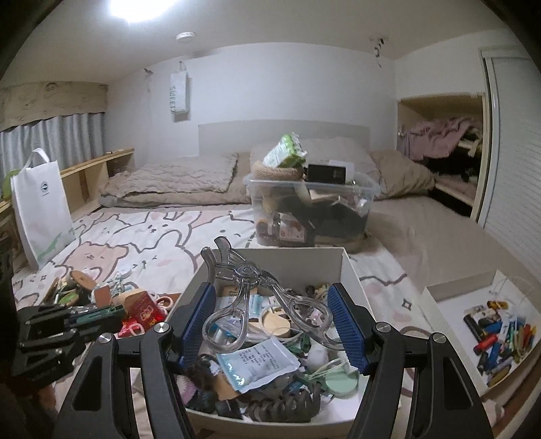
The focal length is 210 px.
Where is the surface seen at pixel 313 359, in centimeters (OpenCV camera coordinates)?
(5.9, 18.2, 25.3)

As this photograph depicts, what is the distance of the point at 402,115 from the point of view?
110.9 cm

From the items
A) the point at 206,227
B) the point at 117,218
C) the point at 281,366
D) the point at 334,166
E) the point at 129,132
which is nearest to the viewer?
the point at 281,366

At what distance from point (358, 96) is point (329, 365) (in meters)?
1.491

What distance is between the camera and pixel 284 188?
1.801 ft

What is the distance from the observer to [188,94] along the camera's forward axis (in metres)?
1.080

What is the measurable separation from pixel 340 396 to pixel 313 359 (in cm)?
7.2

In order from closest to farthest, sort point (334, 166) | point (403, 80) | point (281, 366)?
point (281, 366)
point (334, 166)
point (403, 80)

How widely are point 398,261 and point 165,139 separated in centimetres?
152.8

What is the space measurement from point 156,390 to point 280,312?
0.340 meters

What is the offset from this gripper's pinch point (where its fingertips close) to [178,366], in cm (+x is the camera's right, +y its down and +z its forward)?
(-3.5, 1.3, -7.0)

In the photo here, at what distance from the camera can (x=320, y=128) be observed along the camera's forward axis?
121.6 centimetres

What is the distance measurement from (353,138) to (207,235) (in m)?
1.153

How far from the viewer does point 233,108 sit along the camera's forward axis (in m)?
1.162

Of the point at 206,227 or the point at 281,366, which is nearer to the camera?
the point at 281,366

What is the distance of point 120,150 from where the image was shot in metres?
1.117

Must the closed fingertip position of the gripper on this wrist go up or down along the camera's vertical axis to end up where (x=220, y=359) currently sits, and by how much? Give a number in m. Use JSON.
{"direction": "down", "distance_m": 0.128}

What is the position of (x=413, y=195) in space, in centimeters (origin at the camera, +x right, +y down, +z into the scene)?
(79.5, -21.0, 96.8)

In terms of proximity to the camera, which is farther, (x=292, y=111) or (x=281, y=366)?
(x=292, y=111)

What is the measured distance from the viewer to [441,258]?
474 mm

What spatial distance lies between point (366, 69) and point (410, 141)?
59.4cm

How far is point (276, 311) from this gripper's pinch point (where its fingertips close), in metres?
0.258

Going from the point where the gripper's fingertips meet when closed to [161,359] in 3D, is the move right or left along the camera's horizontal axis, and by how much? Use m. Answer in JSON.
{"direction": "left", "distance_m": 0.039}

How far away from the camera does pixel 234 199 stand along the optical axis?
0.965 m

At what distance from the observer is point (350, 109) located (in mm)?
1154

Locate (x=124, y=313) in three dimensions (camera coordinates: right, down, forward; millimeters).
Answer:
(-131, 72, 140)

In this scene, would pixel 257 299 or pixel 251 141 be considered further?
pixel 251 141
